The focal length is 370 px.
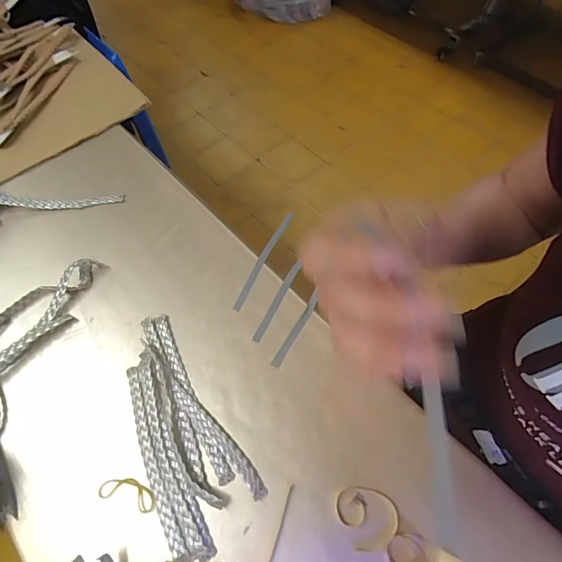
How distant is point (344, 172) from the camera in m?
1.42

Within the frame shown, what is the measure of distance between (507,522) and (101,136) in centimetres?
63.4

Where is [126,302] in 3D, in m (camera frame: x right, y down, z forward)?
(-0.173, 0.023, 0.407)

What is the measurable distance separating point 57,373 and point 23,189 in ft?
0.85

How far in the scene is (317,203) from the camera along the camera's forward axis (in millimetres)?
1347

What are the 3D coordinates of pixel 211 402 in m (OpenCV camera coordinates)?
(-0.068, 0.117, 0.365)

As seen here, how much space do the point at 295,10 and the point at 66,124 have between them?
1725mm

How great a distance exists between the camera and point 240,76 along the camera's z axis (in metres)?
1.64

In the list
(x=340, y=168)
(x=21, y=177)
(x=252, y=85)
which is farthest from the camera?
(x=252, y=85)

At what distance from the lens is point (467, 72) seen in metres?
1.65

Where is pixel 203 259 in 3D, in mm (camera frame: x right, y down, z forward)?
(-93, -27, 437)

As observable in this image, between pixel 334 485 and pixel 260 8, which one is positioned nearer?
pixel 334 485

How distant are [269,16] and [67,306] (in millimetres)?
2059

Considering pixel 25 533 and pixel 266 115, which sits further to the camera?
pixel 266 115

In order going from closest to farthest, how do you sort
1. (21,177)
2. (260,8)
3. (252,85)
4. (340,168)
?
(21,177)
(340,168)
(252,85)
(260,8)

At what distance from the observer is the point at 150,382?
363 mm

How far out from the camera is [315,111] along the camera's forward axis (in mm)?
1552

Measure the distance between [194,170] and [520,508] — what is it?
1.36m

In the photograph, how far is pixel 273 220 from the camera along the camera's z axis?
4.395 ft

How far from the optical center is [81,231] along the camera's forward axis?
44.3 centimetres

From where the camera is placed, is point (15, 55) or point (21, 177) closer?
point (21, 177)

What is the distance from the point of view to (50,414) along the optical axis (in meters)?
0.36
